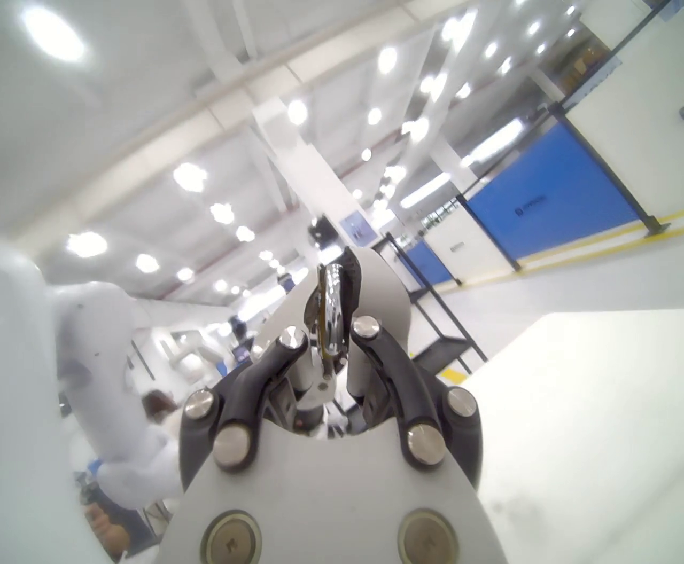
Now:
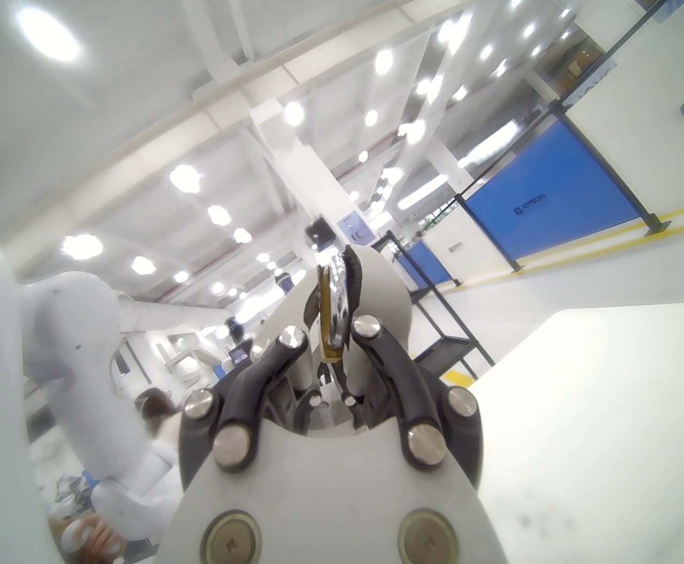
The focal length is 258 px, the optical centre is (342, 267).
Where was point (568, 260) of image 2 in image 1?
[568, 261]
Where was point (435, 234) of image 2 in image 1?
[437, 234]
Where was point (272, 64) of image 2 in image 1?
[275, 62]
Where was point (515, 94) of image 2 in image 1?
[520, 92]
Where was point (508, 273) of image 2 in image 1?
[509, 274]
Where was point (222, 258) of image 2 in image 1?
[225, 256]
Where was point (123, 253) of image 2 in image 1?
[127, 251]
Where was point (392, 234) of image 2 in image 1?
[391, 236]
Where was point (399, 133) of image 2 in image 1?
[403, 131]
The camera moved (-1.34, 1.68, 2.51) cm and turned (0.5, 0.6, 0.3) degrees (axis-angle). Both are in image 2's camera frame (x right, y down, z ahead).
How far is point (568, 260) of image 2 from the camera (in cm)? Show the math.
Match in image 1: (568, 261)
Lens distortion: too large to triangulate
Depth: about 211.6 cm
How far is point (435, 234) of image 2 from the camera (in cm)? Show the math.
Match in image 1: (437, 234)
Lens distortion: small
With the camera's turn undone = (437, 234) rotated by (-0.5, -0.6, -0.3) degrees = (434, 236)
Disparity in y = 236 - 234 = 2 px, too small to triangulate
Depth: about 351.2 cm
